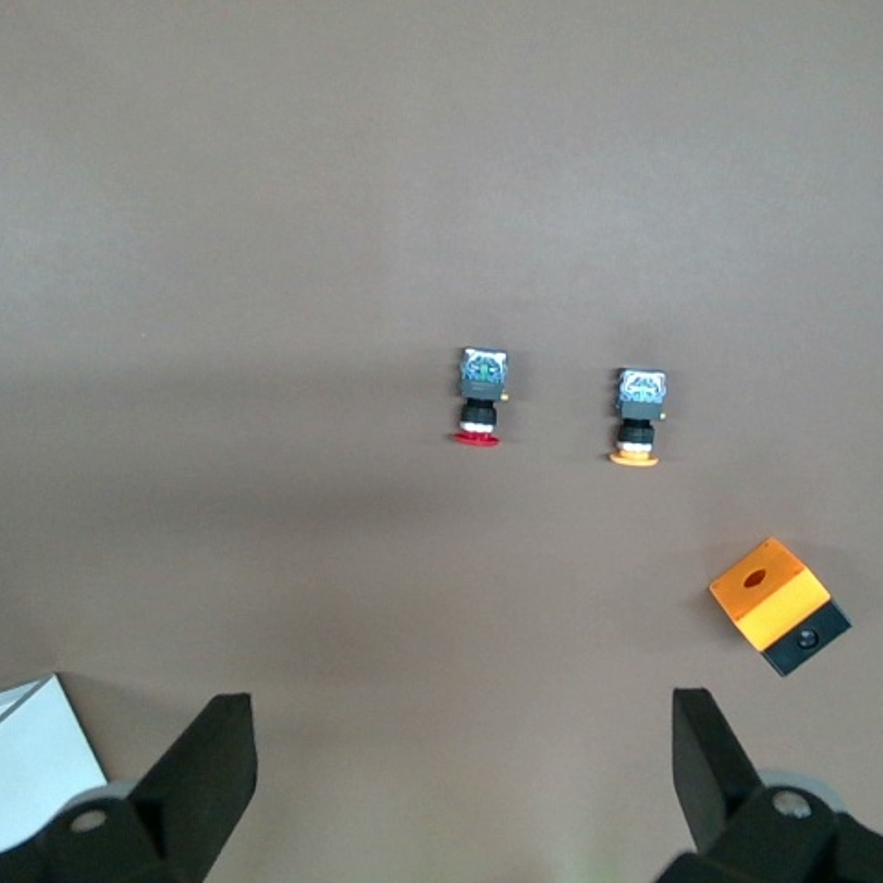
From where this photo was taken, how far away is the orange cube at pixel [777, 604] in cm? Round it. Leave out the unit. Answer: 55
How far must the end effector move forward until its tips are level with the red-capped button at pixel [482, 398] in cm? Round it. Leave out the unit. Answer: 41
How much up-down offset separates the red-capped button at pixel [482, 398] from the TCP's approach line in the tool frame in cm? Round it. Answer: up 5
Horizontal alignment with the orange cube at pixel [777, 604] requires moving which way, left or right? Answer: right
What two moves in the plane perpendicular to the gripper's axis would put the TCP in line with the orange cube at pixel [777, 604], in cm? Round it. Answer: right 22, down 11
